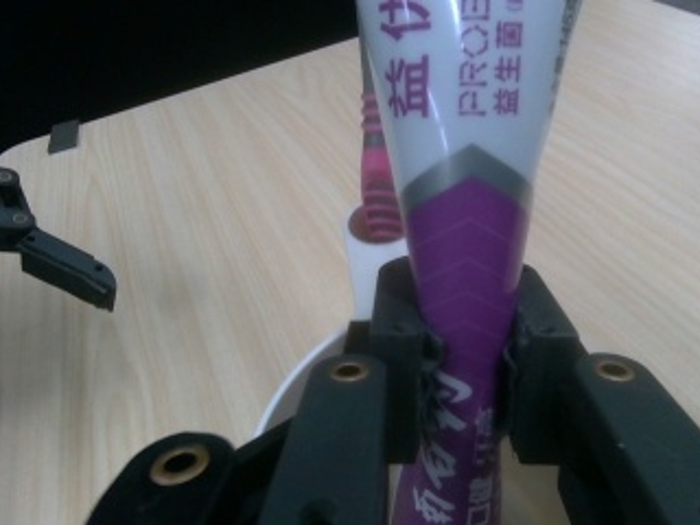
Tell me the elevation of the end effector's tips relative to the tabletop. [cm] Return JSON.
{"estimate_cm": 10.2}
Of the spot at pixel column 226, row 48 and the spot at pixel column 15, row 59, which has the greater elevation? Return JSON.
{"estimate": "spot at pixel column 15, row 59"}
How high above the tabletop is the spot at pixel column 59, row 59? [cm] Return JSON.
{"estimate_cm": 2.3}
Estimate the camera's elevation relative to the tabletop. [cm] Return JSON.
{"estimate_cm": 19.0}
